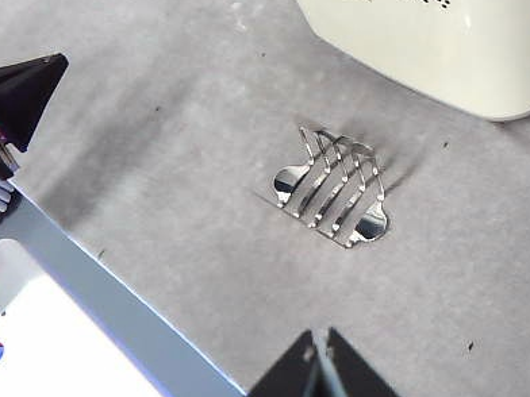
Looking down the gripper's axis, the fingertips are behind the toaster by 10.6 in.
Relative to the jaws, the side-to-side position of the toaster is 3.5 in to the right.
Relative to where the jaws point in the wrist view, the toaster is 2.5 in up.
